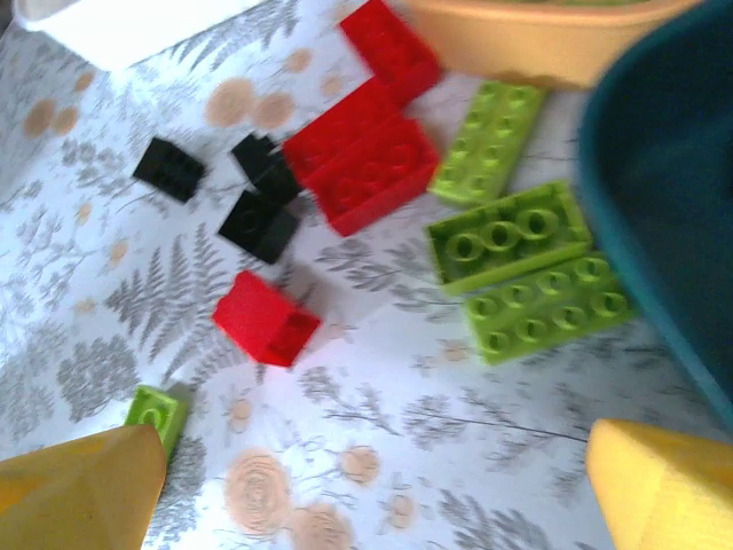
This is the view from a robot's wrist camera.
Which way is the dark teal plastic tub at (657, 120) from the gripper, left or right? Right.
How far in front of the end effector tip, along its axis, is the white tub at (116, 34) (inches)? 12.0 inches.
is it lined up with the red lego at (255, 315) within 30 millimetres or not No.
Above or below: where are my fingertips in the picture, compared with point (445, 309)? Below.
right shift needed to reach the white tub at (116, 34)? No.
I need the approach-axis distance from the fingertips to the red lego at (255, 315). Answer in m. 0.119 metres.
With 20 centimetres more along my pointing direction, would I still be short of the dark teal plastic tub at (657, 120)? No.
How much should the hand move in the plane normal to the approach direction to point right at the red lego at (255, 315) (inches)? 2.2 inches left, then 1.5 inches down.
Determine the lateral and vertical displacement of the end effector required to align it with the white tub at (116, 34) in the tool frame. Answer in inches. 7.4 inches left, then 3.7 inches up.
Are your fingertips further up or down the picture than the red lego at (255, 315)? Down.
